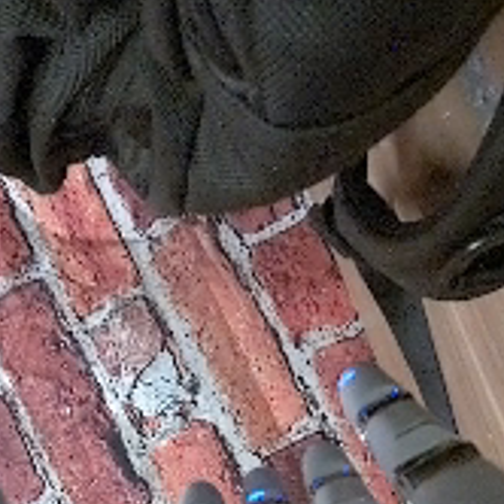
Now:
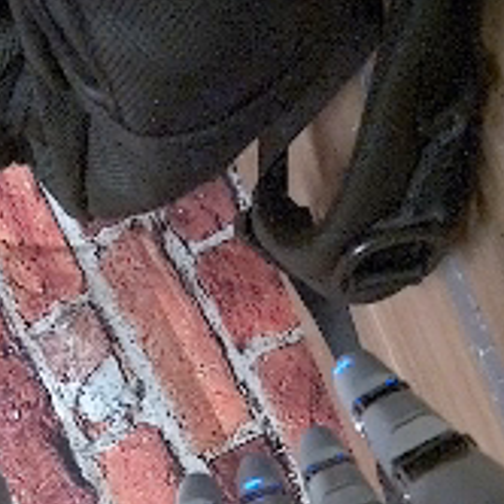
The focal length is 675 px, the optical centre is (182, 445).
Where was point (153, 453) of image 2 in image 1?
[207, 450]
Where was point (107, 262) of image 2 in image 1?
[161, 255]
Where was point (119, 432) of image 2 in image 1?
[173, 429]
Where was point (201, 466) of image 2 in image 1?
[257, 463]
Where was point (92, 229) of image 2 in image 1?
[148, 222]
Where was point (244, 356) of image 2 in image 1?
[300, 351]
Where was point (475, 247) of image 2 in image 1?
out of view
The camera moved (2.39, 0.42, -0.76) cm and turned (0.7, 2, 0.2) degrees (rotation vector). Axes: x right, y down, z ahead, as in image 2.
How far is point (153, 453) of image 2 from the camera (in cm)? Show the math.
Match in image 1: (207, 450)
Lens distortion: small
Corrected for the turn = (207, 450) rotated by (-0.7, -2, -0.2) degrees = (183, 458)
Disparity in x = 183 - 153 = 30 px
Pixels from centre = 183 - 182 = 1 px
Depth = (focal length · move right - pixels from centre · move ahead) / disparity = (675 · 2.39 - 1 · (-0.76)) / 30 = (1613.25 - (-0.76)) / 30 = 1614.01 / 30 = 53.8 cm
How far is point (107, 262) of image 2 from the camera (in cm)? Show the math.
Match in image 1: (161, 255)
Lens distortion: small, but non-square pixels can throw off triangulation
Depth ≈ 54.2 cm
